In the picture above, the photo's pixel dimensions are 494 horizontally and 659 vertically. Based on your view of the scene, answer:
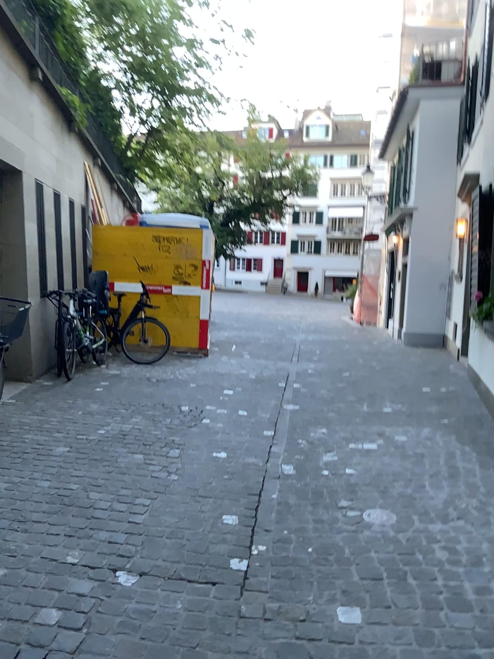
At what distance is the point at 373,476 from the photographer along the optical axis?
355 cm

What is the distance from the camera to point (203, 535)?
2750 millimetres

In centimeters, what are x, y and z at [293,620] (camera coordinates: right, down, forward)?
(18, 115, 211)

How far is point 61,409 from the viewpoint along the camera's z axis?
16.1 feet

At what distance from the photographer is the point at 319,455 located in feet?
13.1

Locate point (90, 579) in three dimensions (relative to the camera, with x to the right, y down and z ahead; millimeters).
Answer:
(-654, 1077, 2297)

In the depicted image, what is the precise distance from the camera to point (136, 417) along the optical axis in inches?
191

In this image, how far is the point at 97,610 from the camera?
6.88 ft

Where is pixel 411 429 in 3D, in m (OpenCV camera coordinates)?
(1.36, 0.88, 4.50)

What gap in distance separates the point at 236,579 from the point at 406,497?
129 cm

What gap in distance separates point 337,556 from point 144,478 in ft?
4.50

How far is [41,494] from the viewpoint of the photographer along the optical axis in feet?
10.2

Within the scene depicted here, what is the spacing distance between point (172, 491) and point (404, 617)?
5.13 feet

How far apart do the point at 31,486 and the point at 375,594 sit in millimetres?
2036

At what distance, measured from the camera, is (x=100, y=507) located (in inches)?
117

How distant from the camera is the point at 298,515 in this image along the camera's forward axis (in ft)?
9.91
